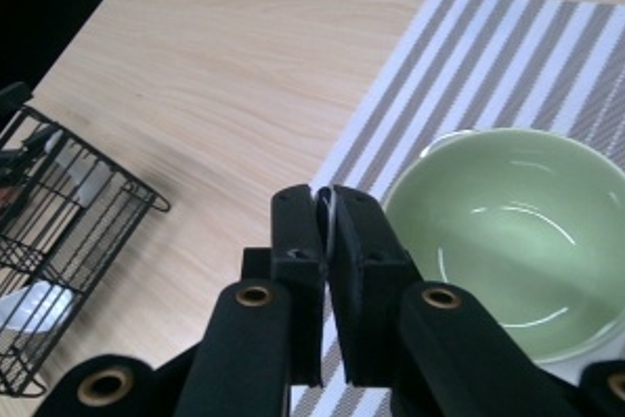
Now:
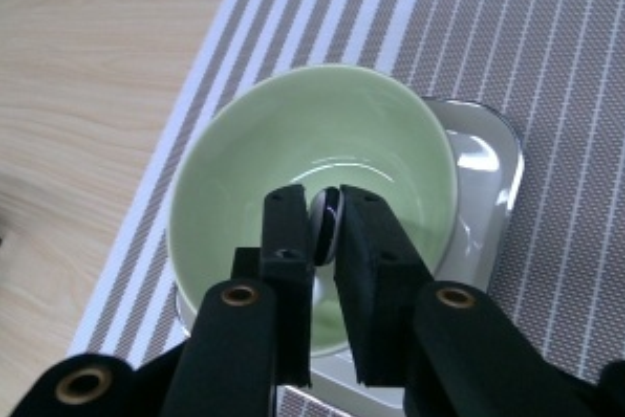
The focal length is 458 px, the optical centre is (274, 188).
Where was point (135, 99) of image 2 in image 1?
[308, 109]
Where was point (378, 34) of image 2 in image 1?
[558, 98]
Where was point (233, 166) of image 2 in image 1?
[429, 195]
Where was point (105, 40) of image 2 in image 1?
[282, 50]
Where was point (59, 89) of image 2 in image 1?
[234, 85]
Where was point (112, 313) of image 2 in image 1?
hidden
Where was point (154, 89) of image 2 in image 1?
[328, 103]
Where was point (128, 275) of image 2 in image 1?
hidden
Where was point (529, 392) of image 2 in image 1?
on the gripper
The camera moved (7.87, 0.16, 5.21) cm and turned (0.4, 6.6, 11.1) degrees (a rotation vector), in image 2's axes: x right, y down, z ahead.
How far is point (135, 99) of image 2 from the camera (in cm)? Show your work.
In image 1: (308, 109)
Lens distortion: small
Corrected for the turn = (308, 109) rotated by (-0.4, -6.6, -11.1) degrees = (240, 112)
Shift in x = 240 − 135 = 105 px
Pixels from centre = 240 − 274 = -34 px
Depth = (focal length × move right − pixels from centre × move ahead) / shift = (458 × 7.87 − (-34) × 5.21) / 105 = (3604.46 − (-177.14)) / 105 = 3781.6 / 105 = 36.0 cm
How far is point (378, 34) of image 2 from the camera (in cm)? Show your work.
In image 1: (558, 98)
Lens distortion: small
Corrected for the turn = (558, 98) rotated by (-0.4, -6.6, -11.1) degrees = (469, 62)
Shift in x = 469 − 378 = 91 px
Pixels from centre = 469 − 274 = 195 px
Depth = (focal length × move right − pixels from centre × move ahead) / shift = (458 × 7.87 − 195 × 5.21) / 91 = (3604.46 − 1015.95) / 91 = 2588.51 / 91 = 28.4 cm
